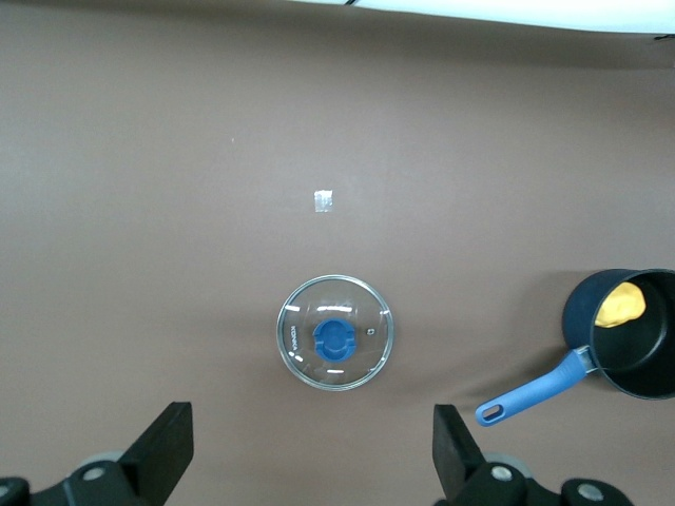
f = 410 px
> whats the distance to the blue knob from the gripper fingers
(Unit: inches) No need to be exact. Format: JSON
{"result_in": 16}
